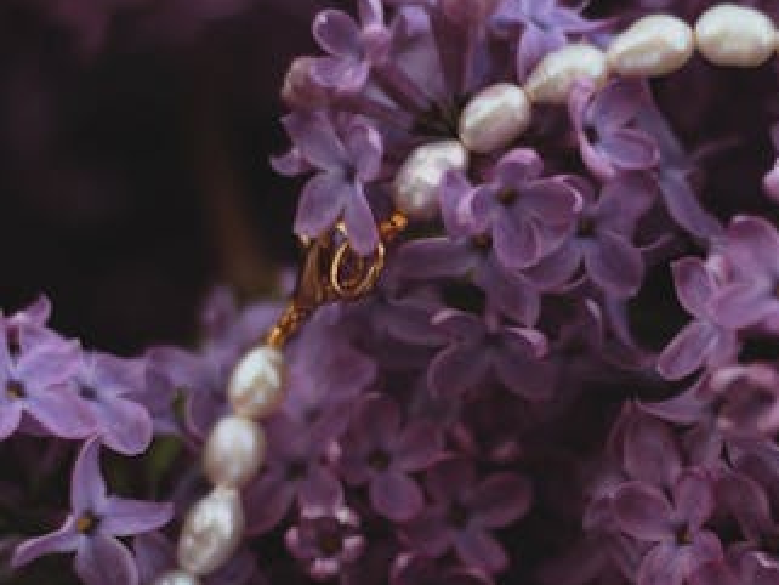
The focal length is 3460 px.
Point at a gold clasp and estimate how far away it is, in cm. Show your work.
Location: (333, 275)
Endpoints: (265, 338), (401, 214)
Span in pixels = sqrt((401 - 265)**2 + (338 - 214)**2) = 184 px
Actual span ~ 2.2 cm
Distance = focal length * actual span / span in pixels = 3460 * 2.2 / 184 = 41.4 cm
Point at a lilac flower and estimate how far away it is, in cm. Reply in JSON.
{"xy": [98, 535], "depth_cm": 39.8}
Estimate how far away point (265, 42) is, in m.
0.522
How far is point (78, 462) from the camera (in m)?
0.393
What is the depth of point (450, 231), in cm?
39.3
